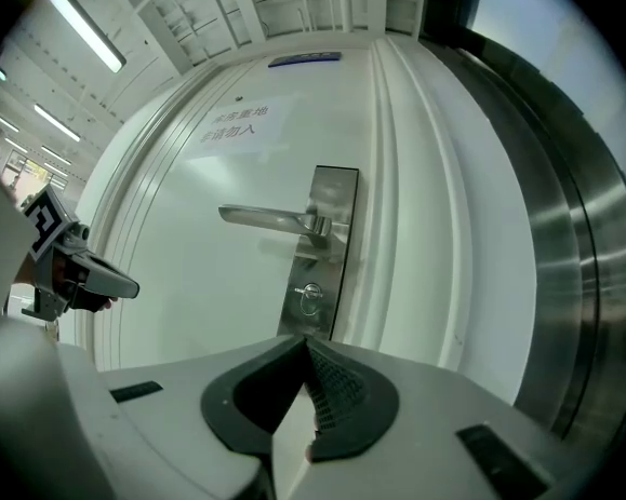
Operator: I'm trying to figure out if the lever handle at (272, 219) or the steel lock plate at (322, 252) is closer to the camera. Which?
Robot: the lever handle
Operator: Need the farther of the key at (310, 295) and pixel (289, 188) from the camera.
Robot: pixel (289, 188)
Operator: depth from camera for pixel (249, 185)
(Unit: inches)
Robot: 10.8 inches
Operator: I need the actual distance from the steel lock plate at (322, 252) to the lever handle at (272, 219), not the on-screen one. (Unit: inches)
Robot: 3.1 inches
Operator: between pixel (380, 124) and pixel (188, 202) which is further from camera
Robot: pixel (188, 202)
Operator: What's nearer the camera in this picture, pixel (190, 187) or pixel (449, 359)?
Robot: pixel (449, 359)
